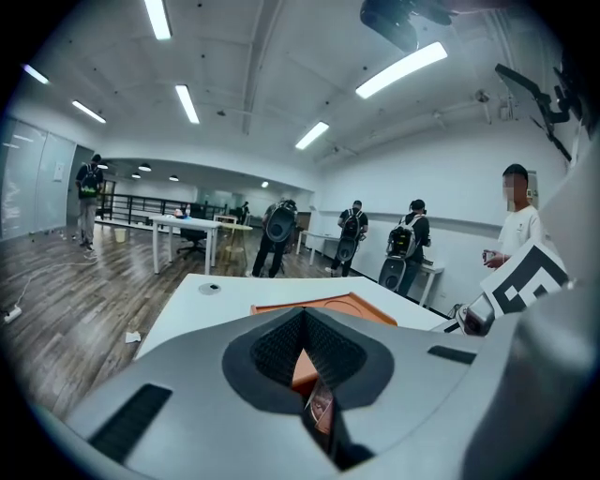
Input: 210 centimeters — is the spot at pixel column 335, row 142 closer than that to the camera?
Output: no
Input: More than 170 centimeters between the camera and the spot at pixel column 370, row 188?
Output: yes
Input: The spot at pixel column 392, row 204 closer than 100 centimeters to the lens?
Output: no
